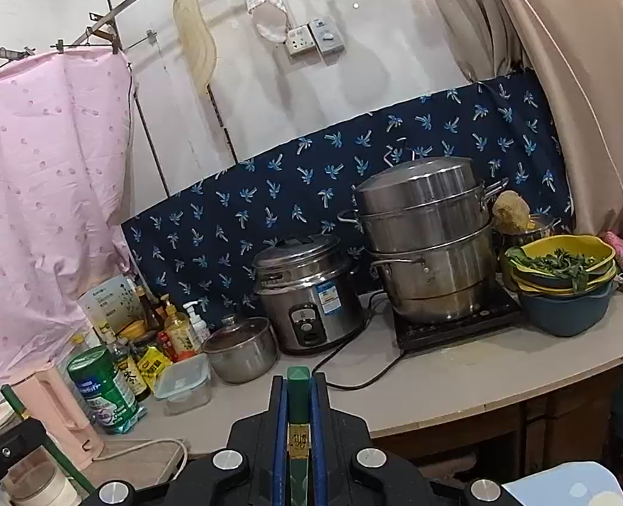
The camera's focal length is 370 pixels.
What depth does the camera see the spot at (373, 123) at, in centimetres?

99.2 centimetres.

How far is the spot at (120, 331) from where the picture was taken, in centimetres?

103.7 centimetres.

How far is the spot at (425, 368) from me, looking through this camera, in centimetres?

67.0 centimetres.

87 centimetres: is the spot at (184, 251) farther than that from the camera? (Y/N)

Y.

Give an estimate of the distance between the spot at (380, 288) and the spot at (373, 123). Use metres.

0.509 metres.

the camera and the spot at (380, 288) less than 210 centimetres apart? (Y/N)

Y.

